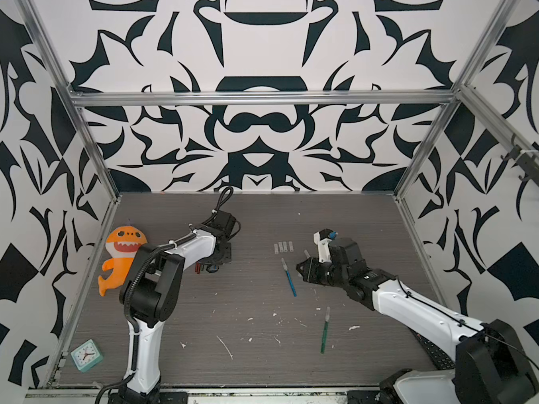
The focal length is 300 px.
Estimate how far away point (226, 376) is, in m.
0.808
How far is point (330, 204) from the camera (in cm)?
122.4
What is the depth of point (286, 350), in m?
0.855
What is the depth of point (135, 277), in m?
0.562
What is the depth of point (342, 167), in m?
1.186
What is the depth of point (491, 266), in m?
0.817
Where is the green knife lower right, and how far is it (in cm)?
(327, 317), 89.7 cm
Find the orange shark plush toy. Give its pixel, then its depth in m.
(122, 244), 0.959 m
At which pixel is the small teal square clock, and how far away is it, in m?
(87, 356), 0.814 m
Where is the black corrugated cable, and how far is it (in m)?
(128, 374), 0.634 m
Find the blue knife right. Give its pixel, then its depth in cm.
(291, 283), 97.6 cm
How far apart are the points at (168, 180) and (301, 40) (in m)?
0.693
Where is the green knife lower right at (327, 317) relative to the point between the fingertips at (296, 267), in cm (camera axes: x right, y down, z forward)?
9.7, 15.0, 2.6
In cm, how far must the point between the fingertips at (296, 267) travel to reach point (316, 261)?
10.7
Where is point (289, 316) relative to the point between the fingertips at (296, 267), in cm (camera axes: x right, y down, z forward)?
-1.4, 15.2, 3.9
